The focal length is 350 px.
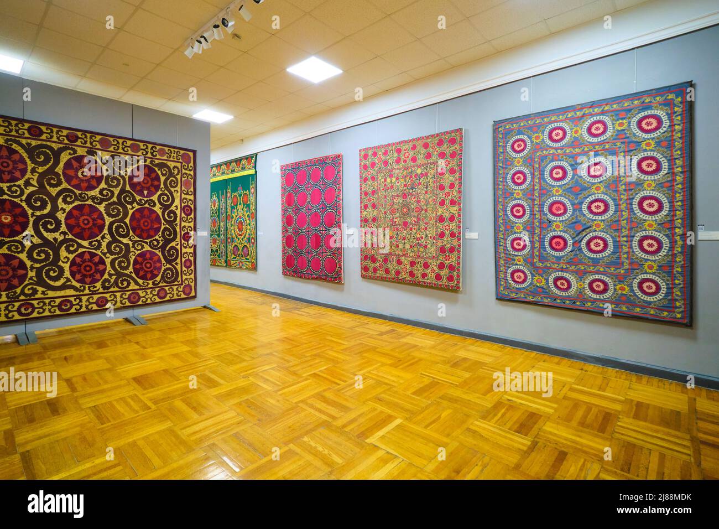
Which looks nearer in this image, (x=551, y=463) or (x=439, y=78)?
(x=551, y=463)

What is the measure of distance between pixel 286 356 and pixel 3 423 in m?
1.79

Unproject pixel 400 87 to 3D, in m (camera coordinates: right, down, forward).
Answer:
(0.50, -2.19, 4.36)

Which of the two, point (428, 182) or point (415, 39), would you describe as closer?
point (415, 39)

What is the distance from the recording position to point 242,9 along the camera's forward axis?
266cm

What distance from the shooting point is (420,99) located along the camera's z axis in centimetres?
416

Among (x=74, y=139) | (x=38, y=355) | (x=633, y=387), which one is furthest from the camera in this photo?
(x=74, y=139)

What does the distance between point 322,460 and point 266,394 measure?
2.77 feet

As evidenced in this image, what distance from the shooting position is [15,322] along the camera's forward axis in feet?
11.7

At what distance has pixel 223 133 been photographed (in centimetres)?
643

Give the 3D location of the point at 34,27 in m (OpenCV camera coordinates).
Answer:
(-2.84, -2.06, 3.08)

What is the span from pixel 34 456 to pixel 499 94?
4.35 m

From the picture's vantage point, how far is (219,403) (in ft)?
7.42

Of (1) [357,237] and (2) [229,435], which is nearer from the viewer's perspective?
(2) [229,435]

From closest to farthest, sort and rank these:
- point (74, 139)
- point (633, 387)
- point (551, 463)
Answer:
point (551, 463)
point (633, 387)
point (74, 139)

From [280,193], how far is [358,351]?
370 cm

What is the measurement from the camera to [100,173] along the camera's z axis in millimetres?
4023

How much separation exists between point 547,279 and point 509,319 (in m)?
0.55

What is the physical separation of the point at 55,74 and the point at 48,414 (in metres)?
4.00

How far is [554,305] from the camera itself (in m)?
3.20

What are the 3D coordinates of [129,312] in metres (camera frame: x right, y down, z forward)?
(-2.83, 0.59, 4.34)

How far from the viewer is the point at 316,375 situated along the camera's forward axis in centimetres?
271

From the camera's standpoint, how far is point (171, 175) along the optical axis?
4.61 m
